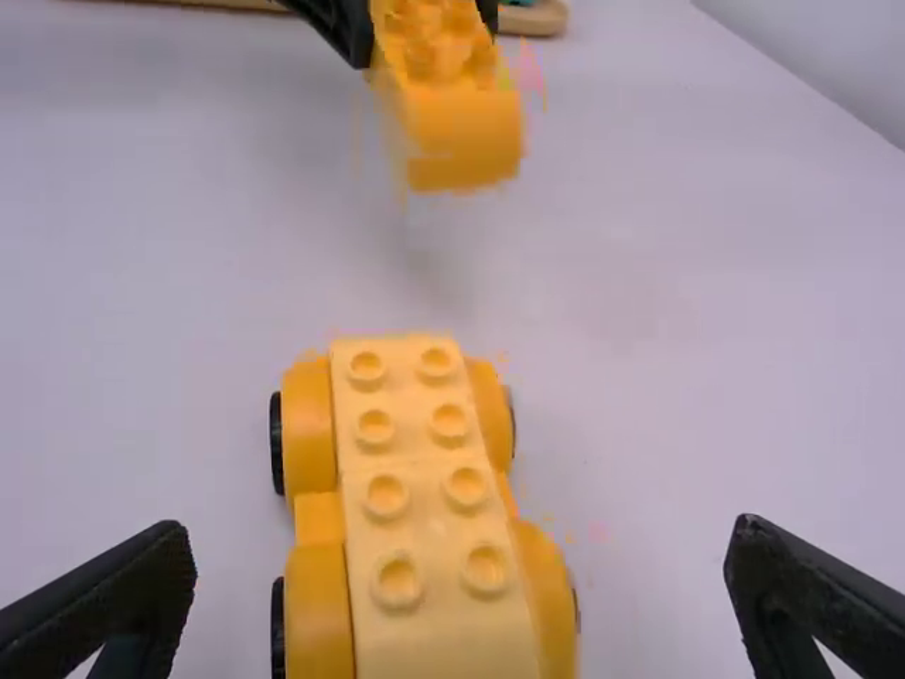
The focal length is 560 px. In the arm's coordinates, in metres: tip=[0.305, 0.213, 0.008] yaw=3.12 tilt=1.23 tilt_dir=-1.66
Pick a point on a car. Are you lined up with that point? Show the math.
Car: pixel (410, 497)
Spot straight below the gripper: (451, 568)
Error right in the image ≈ -0.008 m
Error up in the image ≈ 0.014 m
Image right, in the arm's axes = (cos(yaw), sin(yaw)) = (cos(3.12), sin(3.12)) = (-1.000, 0.022)
Image up, in the arm's axes = (-sin(yaw), cos(yaw)) = (-0.022, -1.000)
Move = error right × image right + error up × image up = -0.008 × (-1.000, 0.022) + 0.014 × (-0.022, -1.000) = (0.008, -0.014) m
Goal = tip + move = (0.305, 0.213) + (0.008, -0.014) = (0.313, 0.199) m
Distance to move = √(0.008² + (-0.014)²) = 0.016 m
Lined up (within 0.02 m)? 0.016 < 0.02, so yes
